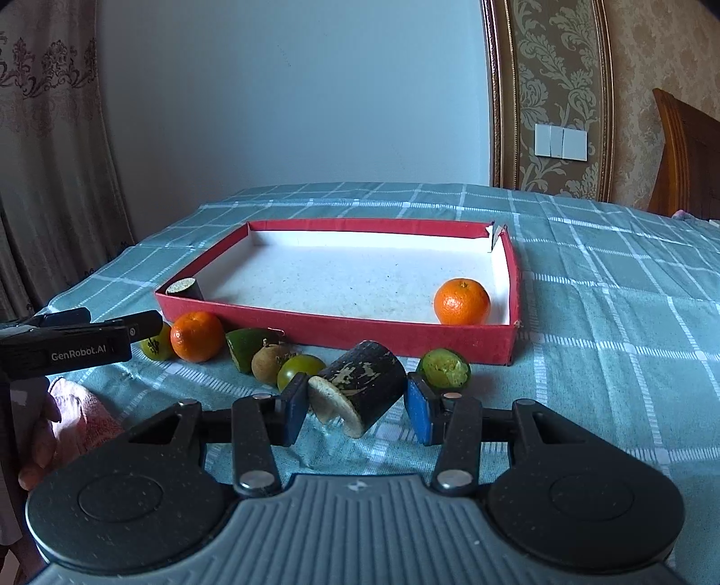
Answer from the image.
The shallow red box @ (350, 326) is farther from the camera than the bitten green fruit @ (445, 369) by forty-eight millimetres.
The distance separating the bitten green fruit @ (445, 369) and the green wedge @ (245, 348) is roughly one hundred thirty-five millimetres.
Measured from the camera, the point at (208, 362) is two hundred forty-nine millimetres away.
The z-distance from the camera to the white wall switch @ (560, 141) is seven hundred seventeen millimetres.
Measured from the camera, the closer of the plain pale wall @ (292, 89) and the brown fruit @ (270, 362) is the brown fruit.
